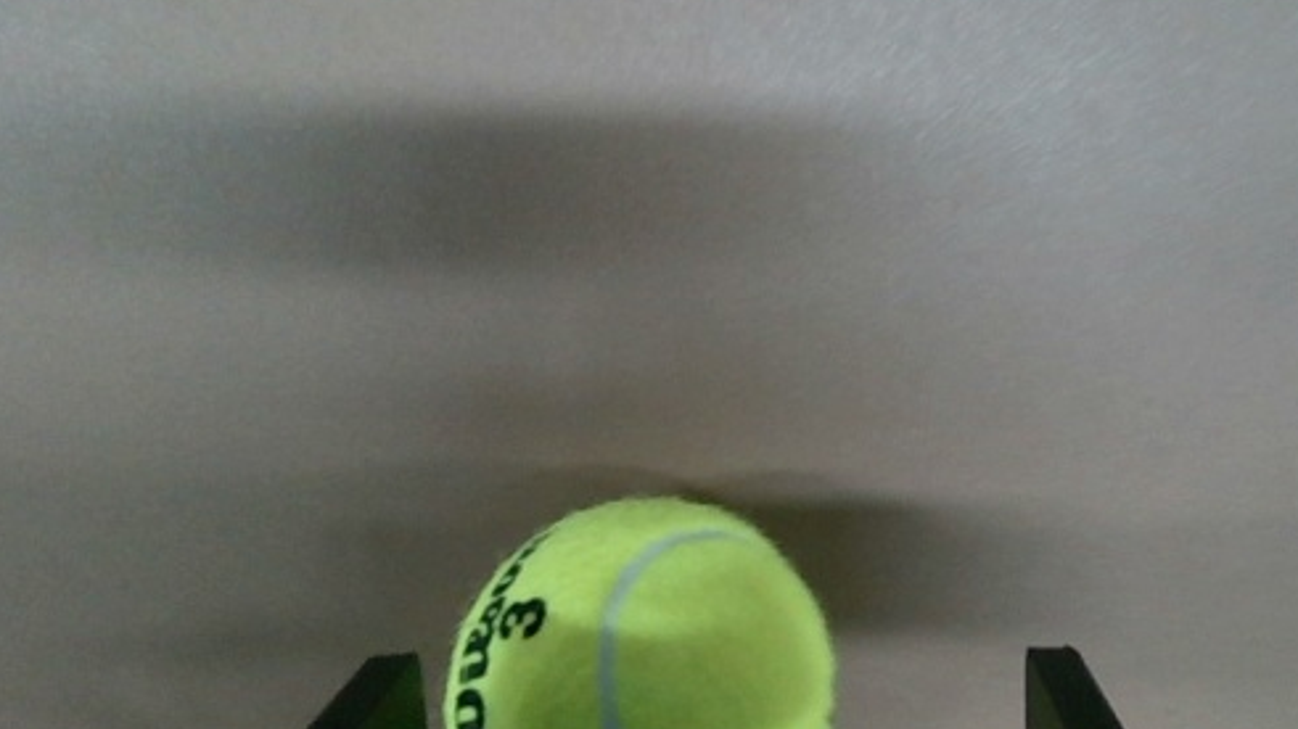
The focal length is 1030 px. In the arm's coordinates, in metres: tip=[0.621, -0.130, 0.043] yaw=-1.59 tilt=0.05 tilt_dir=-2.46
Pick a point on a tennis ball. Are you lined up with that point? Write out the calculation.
Tennis ball: at (638, 709)
Where the gripper would land: (726, 674)
Offset right in the picture ≈ -0.013 m
Offset up in the picture ≈ 0.002 m
Picture right, in the arm's axes = (cos(yaw), sin(yaw)) = (cos(-1.59), sin(-1.59)) = (-0.019, -1.000)
Picture up, in the arm's axes = (-sin(yaw), cos(yaw)) = (1.000, -0.019)
Move = offset right × picture right + offset up × picture up = -0.013 × (-0.019, -1.000) + 0.002 × (1.000, -0.019) = (0.002, 0.013) m
Goal = tip + move = (0.621, -0.130) + (0.002, 0.013) = (0.623, -0.117) m
Length of the move = √(0.002² + 0.013²) = 0.013 m
Lined up (within 0.02 m)? 0.013 < 0.02, so yes
